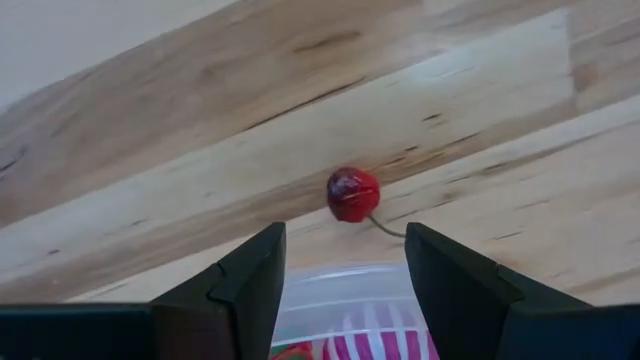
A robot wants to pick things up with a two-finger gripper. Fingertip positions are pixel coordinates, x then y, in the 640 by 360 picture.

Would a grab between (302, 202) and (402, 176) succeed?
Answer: Yes

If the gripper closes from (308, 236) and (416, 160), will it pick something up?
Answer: Yes

